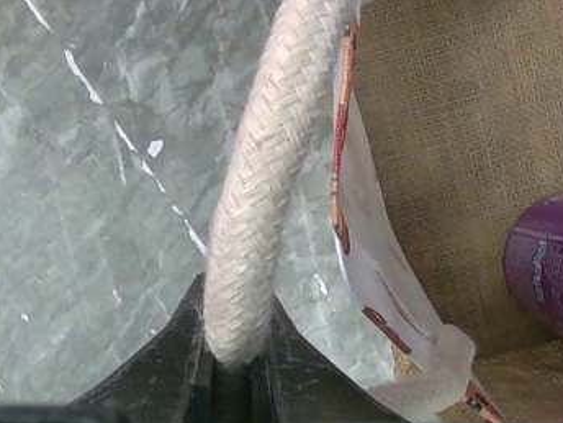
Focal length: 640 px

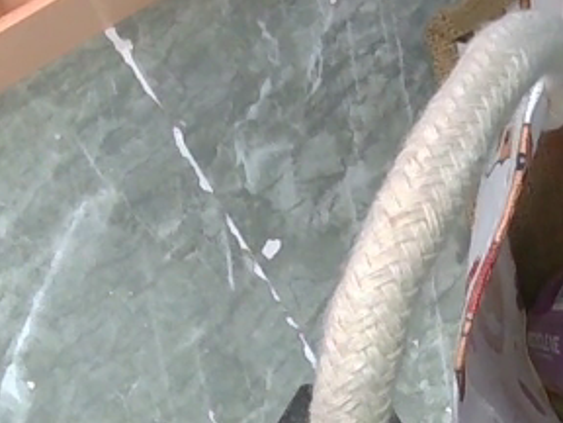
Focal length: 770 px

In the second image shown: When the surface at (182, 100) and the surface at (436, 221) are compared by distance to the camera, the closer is the surface at (436, 221).
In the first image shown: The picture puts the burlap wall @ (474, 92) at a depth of 303 mm.
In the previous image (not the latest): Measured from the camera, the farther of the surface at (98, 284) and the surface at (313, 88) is the surface at (98, 284).
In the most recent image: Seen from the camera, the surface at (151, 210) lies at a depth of 324 mm.
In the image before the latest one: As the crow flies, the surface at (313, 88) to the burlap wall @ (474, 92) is 241 mm.
